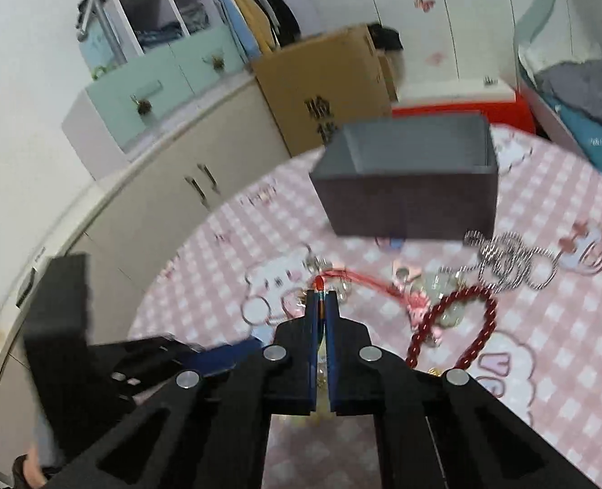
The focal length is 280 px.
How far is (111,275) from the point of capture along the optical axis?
595mm

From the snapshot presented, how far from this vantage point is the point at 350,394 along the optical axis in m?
0.067

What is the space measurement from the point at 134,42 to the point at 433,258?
1041 mm

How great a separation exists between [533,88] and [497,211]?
1.361 m

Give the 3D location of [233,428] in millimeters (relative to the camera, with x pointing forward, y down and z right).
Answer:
(53, 42, -16)

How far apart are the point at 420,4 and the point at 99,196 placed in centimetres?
168.8

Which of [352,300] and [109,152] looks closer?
[352,300]

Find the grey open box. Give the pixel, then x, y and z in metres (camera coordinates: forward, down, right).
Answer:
(410, 179), at (0.175, -0.043, 0.073)

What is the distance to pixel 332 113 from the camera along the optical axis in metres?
1.015

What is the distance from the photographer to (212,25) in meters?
0.938

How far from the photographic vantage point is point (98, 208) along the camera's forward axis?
561 millimetres

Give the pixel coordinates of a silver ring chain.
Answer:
(507, 263)

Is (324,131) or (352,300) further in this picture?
(324,131)

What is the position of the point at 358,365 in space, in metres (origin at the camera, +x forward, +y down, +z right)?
(0.077, 0.037, 0.017)

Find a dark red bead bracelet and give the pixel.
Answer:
(452, 324)

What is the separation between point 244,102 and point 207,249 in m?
0.877

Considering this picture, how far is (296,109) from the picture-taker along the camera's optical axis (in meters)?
1.048

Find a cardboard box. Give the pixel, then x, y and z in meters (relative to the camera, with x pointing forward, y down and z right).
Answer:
[328, 93], at (0.950, -0.571, 0.099)

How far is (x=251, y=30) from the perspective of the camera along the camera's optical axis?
0.975 m

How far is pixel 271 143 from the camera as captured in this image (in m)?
1.144

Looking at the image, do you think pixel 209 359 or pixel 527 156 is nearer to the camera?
pixel 209 359
